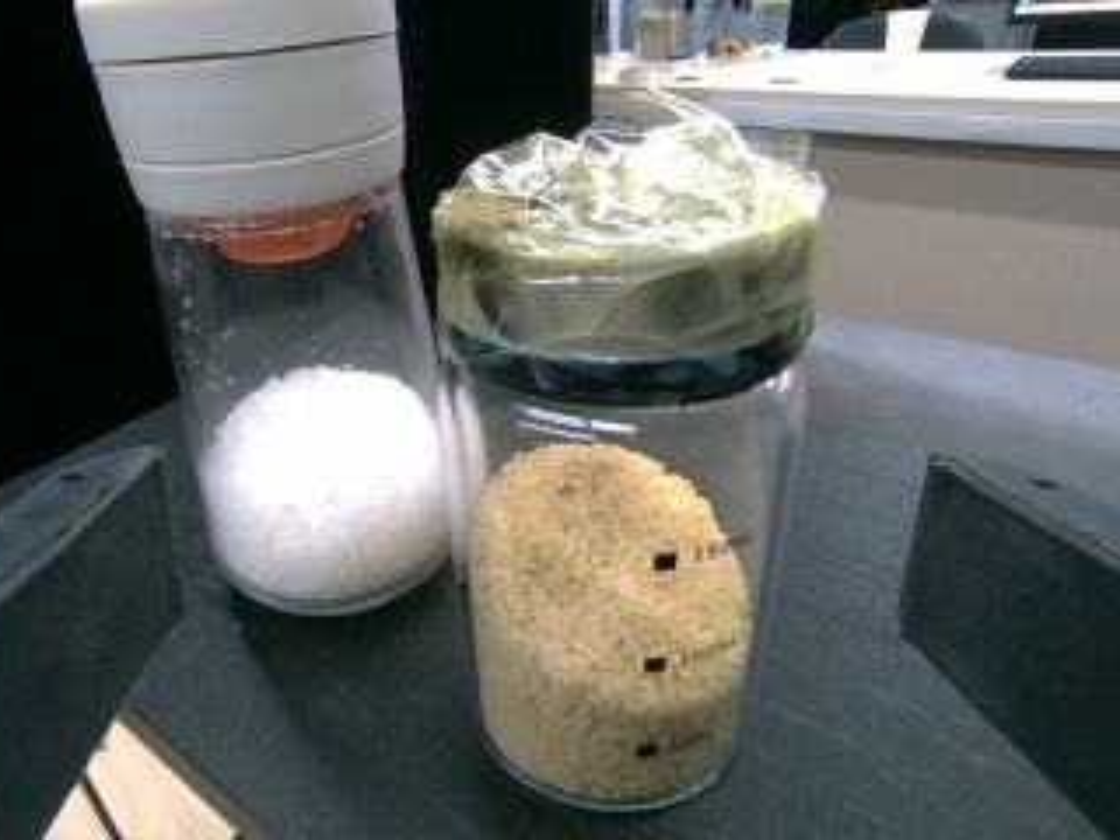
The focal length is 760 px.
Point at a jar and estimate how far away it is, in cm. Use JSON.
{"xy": [250, 96], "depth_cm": 12.9}
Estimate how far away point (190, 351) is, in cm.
16.0
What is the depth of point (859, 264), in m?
1.44
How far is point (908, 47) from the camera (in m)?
1.54
